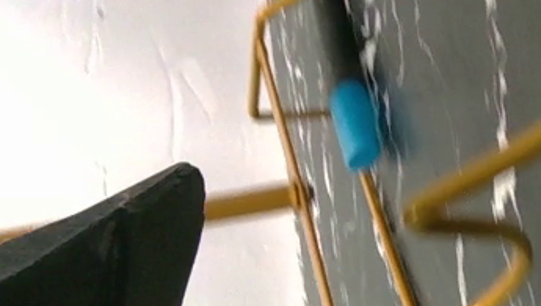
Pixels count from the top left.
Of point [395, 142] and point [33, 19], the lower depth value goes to point [395, 142].
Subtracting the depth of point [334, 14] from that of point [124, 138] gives 10.5 inches.
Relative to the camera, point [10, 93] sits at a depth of 22.2 inches.
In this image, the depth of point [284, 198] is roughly 23.7 inches.
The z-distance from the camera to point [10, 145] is 22.6 inches.
